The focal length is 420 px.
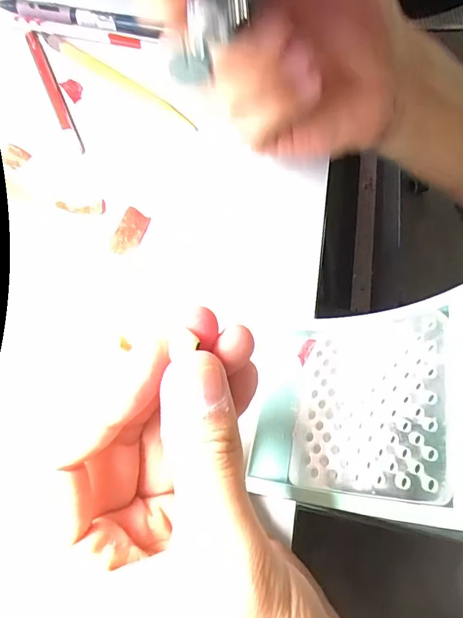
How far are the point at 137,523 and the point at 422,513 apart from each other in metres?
0.09

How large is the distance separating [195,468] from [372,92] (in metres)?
0.19

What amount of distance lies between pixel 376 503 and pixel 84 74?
0.30 metres

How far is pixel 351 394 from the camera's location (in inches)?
6.49

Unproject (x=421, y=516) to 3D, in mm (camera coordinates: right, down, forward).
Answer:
(57, 62, 125)

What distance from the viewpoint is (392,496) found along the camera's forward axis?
135 millimetres

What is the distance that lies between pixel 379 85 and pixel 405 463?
17.1cm

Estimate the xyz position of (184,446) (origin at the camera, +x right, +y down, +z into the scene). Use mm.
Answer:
(-14, 40, 121)

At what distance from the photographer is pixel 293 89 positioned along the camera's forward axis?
0.556 feet

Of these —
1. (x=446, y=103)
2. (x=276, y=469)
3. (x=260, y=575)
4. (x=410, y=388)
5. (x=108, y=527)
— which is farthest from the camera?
(x=446, y=103)

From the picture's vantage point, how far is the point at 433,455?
0.429ft

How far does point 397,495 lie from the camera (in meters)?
0.13

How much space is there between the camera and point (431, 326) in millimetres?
148

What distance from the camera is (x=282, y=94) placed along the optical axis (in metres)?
0.17

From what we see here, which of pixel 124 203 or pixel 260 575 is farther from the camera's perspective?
pixel 124 203

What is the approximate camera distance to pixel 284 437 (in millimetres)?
177

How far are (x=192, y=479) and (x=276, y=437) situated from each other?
0.06 m

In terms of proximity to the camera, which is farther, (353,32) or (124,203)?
(124,203)

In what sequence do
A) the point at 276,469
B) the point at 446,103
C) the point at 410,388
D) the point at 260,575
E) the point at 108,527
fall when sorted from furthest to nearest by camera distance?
the point at 446,103 > the point at 276,469 > the point at 410,388 > the point at 108,527 > the point at 260,575

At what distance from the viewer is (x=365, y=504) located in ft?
0.46

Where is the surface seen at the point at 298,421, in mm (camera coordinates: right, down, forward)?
(28, 47, 178)

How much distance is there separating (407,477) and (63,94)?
0.964ft

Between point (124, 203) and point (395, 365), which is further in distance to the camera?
point (124, 203)
